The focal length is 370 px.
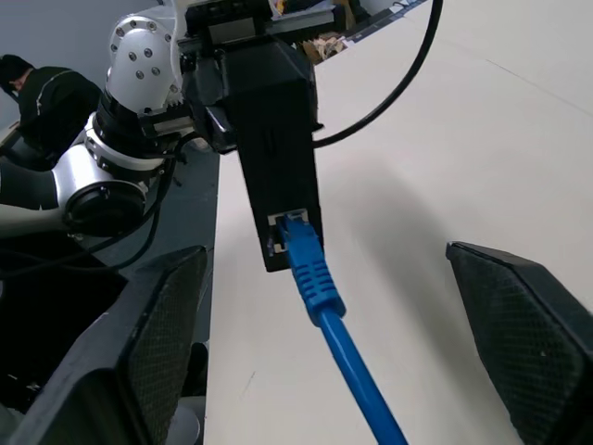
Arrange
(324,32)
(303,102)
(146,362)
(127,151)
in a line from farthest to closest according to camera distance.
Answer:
(127,151), (324,32), (303,102), (146,362)

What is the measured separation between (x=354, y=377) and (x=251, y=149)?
0.242ft

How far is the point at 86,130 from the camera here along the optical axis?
0.926ft

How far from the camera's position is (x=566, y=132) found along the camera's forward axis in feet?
1.069

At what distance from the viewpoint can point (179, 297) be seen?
78mm

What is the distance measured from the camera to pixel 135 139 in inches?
10.53

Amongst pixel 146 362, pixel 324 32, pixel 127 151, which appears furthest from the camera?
pixel 127 151

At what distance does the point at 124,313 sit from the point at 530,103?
44.0 cm

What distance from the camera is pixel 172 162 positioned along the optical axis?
1.023 ft

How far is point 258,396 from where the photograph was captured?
0.991 ft

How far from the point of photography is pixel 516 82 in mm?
406

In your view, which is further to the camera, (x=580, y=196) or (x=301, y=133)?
(x=580, y=196)

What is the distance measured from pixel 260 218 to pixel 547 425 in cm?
9.7

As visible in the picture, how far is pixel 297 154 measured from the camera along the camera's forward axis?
122 mm

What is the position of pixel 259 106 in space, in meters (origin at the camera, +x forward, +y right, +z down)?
(0.112, -0.009, -0.035)

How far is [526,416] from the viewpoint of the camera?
0.069m

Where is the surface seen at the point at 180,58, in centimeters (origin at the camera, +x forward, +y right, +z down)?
(15.2, -4.5, -6.8)

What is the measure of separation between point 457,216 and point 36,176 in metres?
0.359

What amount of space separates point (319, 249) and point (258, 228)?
0.029 m

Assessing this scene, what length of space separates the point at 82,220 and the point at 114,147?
0.065 m

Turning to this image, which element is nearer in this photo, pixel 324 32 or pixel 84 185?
pixel 324 32

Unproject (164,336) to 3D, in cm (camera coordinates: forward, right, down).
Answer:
(6.9, -2.4, 2.2)

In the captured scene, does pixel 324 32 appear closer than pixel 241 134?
No
